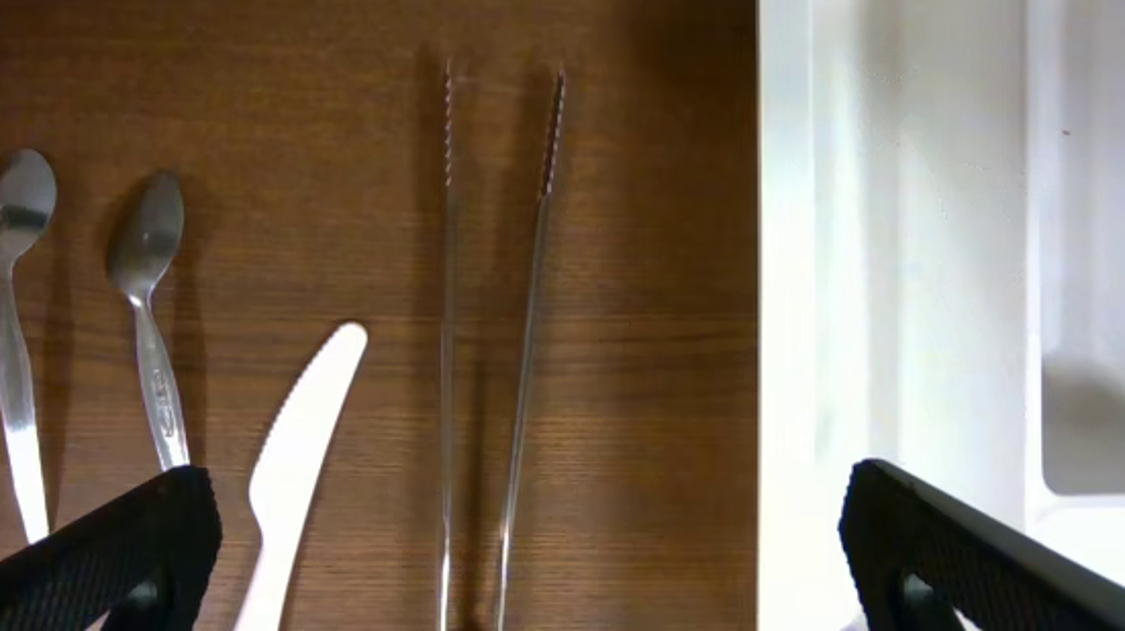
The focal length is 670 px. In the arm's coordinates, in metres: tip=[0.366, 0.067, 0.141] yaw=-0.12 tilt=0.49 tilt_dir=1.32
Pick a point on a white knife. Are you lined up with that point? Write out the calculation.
White knife: pixel (284, 474)
Spot straight below the gripper: (501, 369)
Gap right in the image ≈ -0.077 m
Gap up in the image ≈ -0.037 m
Image right, in the arm's axes = (cos(yaw), sin(yaw)) = (cos(-0.12), sin(-0.12)) = (0.993, -0.120)
Image up, in the arm's axes = (-sin(yaw), cos(yaw)) = (0.120, 0.993)
Move = gap right × image right + gap up × image up = -0.077 × (0.993, -0.120) + (-0.037) × (0.120, 0.993) = (-0.081, -0.028) m
New position = tip + move = (0.366, 0.067) + (-0.081, -0.028) = (0.285, 0.039) m
Length of the move = √((-0.081)² + (-0.028)²) = 0.086 m
Lined up (within 0.02 m)? 0.086 ≥ 0.02, so no
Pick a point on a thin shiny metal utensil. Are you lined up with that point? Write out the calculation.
Thin shiny metal utensil: pixel (9, 219)
Spot straight below the gripper: (501, 369)
Gap right in the image ≈ -0.172 m
Gap up in the image ≈ 0.052 m
Image right, in the arm's axes = (cos(yaw), sin(yaw)) = (cos(-0.12), sin(-0.12)) = (0.993, -0.120)
Image up, in the arm's axes = (-sin(yaw), cos(yaw)) = (0.120, 0.993)
Move = gap right × image right + gap up × image up = -0.172 × (0.993, -0.120) + 0.052 × (0.120, 0.993) = (-0.165, 0.072) m
New position = tip + move = (0.366, 0.067) + (-0.165, 0.072) = (0.201, 0.139) m
Length of the move = √((-0.165)² + 0.072²) = 0.180 m
Lined up (within 0.02 m)? 0.180 ≥ 0.02, so no
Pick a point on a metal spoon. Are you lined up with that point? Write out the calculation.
Metal spoon: pixel (145, 244)
Spot straight below the gripper: (501, 369)
Gap right in the image ≈ -0.126 m
Gap up in the image ≈ 0.044 m
Image right, in the arm's axes = (cos(yaw), sin(yaw)) = (cos(-0.12), sin(-0.12)) = (0.993, -0.120)
Image up, in the arm's axes = (-sin(yaw), cos(yaw)) = (0.120, 0.993)
Move = gap right × image right + gap up × image up = -0.126 × (0.993, -0.120) + 0.044 × (0.120, 0.993) = (-0.120, 0.059) m
New position = tip + move = (0.366, 0.067) + (-0.120, 0.059) = (0.246, 0.126) m
Length of the move = √((-0.120)² + 0.059²) = 0.134 m
Lined up (within 0.02 m)? 0.134 ≥ 0.02, so no
